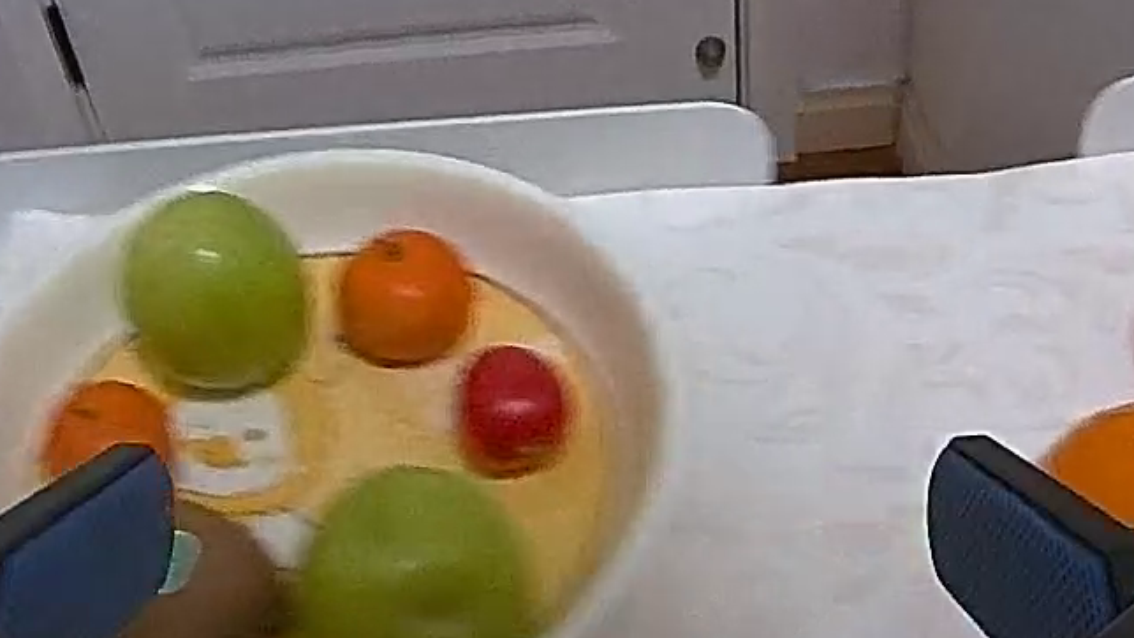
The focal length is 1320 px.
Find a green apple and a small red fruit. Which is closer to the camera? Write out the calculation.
Green apple: pixel (416, 566), depth ≈ 27.1 cm
Small red fruit: pixel (515, 406), depth ≈ 33.2 cm
Depths: 27.1 < 33.2
Closer: green apple
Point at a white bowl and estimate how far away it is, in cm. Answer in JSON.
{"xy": [515, 231], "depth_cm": 38.5}
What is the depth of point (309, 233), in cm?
40.1
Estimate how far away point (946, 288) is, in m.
0.382
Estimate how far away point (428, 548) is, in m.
0.274
